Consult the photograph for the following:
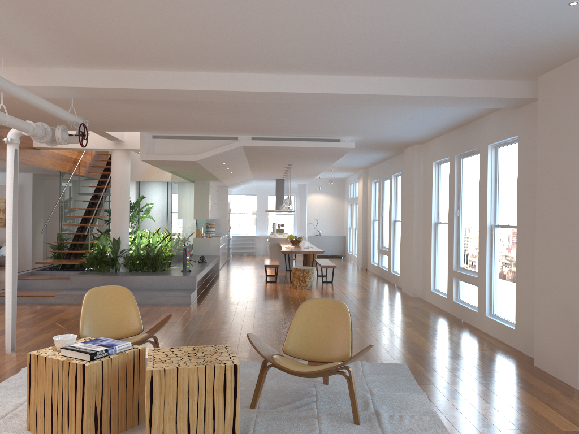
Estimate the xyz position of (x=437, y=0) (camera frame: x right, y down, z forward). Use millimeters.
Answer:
(933, -1369, 3165)

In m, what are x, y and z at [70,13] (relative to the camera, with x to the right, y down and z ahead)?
(-1.50, -1.40, 3.45)

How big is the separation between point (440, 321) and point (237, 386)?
14.9ft

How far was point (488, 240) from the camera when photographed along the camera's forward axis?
6229 millimetres

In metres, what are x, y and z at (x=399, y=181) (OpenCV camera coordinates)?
(2.36, -0.77, 10.78)

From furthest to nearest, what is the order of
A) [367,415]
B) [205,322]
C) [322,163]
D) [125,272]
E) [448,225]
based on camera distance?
1. [322,163]
2. [125,272]
3. [448,225]
4. [205,322]
5. [367,415]

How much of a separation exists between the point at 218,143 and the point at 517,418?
5.92 metres

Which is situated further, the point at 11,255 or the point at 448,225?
the point at 448,225

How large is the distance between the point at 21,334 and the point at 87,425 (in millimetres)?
3430

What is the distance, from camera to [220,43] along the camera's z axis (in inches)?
159

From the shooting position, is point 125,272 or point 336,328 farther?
point 125,272

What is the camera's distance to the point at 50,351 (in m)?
3.27

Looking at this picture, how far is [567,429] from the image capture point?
11.1ft

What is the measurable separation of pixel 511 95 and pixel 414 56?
1355 millimetres

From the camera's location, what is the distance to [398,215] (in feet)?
35.5

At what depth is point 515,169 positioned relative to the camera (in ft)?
18.9

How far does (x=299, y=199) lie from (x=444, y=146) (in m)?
10.4

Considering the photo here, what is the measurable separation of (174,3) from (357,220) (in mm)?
12768

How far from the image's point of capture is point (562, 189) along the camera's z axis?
4433 mm

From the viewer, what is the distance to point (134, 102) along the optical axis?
577 cm

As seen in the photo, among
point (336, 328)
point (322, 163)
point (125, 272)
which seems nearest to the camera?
point (336, 328)

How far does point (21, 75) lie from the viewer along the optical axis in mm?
4764

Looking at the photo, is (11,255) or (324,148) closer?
(11,255)
